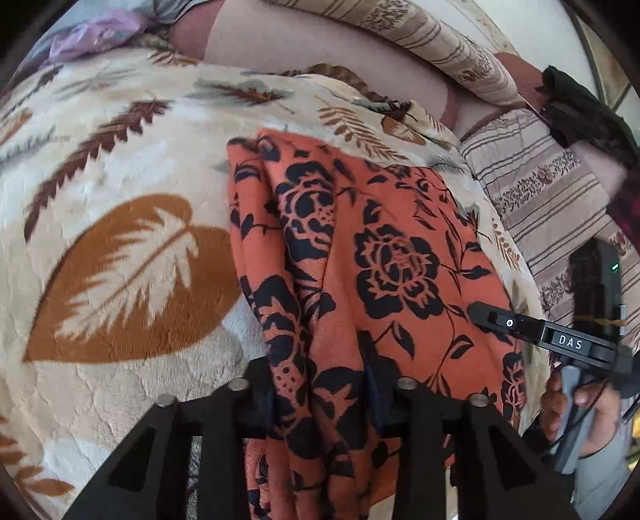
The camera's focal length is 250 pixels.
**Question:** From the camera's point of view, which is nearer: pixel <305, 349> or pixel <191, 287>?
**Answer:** pixel <305, 349>

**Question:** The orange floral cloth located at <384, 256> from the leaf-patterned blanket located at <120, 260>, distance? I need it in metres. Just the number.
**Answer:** 0.16

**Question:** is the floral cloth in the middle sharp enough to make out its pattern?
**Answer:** yes, it's clear

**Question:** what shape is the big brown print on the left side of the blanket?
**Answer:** a broad leaf with a pointed tip

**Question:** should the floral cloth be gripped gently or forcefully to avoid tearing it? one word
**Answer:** gently

